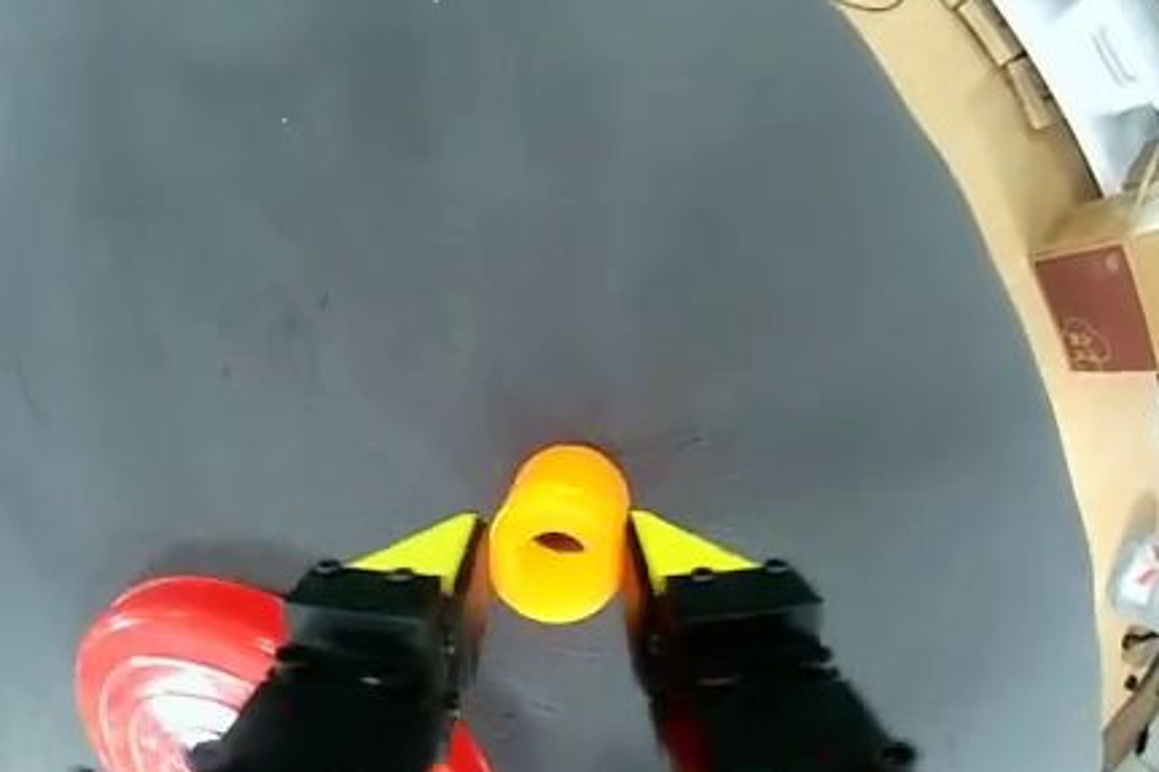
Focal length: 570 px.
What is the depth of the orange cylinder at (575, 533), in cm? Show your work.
Real span ≈ 2.6 cm
Endpoints: (490, 533), (625, 533)
Apparent span = 625 − 490 = 135 px
Distance = focal length × real span / apparent span = 570 × 2.6 / 135 = 11.0 cm
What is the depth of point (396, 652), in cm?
6.9
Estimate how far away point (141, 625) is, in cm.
12.3
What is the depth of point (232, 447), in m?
0.15
